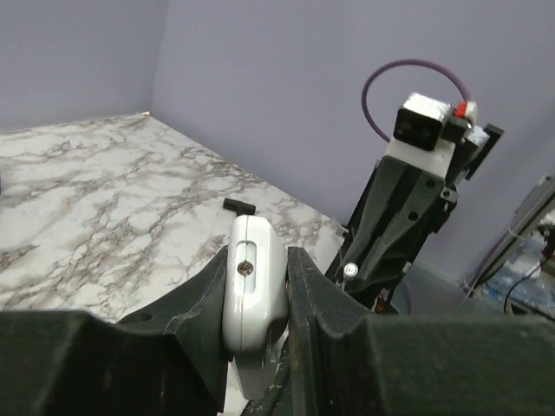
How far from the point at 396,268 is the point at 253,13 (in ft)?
2.526

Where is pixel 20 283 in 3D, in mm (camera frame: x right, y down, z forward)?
(-338, 93, 437)

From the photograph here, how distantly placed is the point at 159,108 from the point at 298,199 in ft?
1.722

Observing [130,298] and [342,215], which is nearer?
[130,298]

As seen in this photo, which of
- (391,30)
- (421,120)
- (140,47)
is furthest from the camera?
(140,47)

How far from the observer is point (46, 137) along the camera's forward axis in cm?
73.3

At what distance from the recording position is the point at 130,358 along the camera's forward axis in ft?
0.154

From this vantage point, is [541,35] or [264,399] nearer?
[264,399]

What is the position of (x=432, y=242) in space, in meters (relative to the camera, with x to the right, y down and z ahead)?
(0.385, 0.076, 0.853)

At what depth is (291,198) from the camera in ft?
2.996

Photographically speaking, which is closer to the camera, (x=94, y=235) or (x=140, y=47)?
(x=94, y=235)

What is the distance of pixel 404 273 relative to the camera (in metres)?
0.321

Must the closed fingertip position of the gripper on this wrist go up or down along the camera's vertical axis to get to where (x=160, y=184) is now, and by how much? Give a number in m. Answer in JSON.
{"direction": "up", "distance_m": 0.080}

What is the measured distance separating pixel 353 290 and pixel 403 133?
153mm

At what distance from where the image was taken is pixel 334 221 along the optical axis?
35.11 inches

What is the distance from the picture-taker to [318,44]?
31.16 inches

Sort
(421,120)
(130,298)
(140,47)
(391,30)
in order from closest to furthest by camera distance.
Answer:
(421,120) < (130,298) < (391,30) < (140,47)

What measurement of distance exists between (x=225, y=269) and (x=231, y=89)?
0.891m

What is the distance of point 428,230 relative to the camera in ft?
1.029

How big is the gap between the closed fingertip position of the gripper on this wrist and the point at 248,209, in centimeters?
61.2

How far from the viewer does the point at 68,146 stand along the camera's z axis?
738mm

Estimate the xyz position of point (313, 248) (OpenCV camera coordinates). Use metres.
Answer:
(0.074, 0.080, 0.755)

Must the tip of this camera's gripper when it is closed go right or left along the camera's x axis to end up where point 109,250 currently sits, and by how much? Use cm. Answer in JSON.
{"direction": "left", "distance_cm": 26.5}

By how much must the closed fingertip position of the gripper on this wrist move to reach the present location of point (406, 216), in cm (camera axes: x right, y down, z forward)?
(11.3, -1.5, 13.7)

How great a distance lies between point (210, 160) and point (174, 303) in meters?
0.870

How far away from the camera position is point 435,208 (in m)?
0.305

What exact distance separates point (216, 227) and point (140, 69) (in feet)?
1.861
